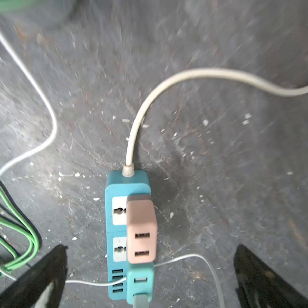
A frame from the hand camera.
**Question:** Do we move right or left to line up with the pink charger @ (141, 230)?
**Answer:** With the gripper as reference, the pink charger @ (141, 230) sits to the left.

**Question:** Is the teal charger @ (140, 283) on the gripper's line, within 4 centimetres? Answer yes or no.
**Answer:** No

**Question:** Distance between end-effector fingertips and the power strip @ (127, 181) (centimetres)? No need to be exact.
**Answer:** The separation between the fingertips and the power strip @ (127, 181) measures 9 centimetres.

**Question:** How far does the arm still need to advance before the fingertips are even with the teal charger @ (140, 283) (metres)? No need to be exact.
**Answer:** Ignoring sideways offset, the teal charger @ (140, 283) is ahead of the fingertips along the gripper's pointing direction by 0.03 metres.

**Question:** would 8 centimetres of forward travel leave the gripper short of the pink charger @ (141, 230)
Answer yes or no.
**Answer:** No

